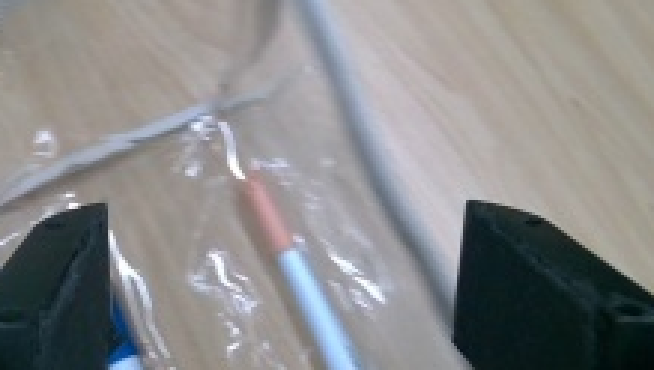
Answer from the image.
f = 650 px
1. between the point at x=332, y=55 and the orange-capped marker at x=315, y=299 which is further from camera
The point at x=332, y=55 lies farther out.
